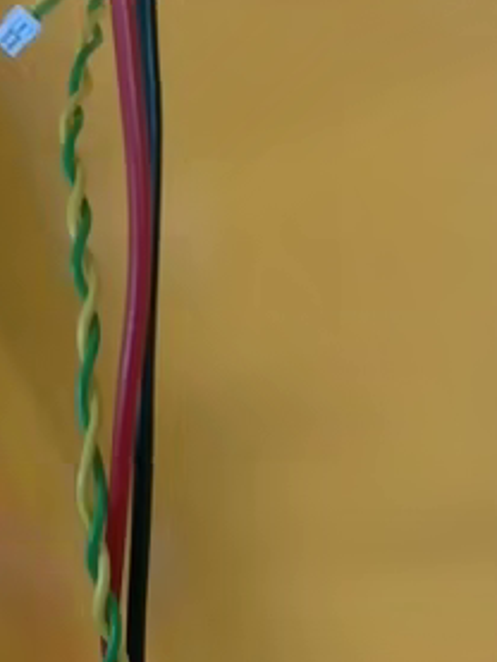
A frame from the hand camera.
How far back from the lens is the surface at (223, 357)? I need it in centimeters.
20.4
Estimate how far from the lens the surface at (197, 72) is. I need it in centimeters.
17.6
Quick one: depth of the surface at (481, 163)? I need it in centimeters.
17.9
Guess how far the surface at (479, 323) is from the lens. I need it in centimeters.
19.4
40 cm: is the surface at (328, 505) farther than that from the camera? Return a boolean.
False
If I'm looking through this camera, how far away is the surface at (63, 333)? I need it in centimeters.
20.6
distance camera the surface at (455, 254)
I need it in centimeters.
18.8
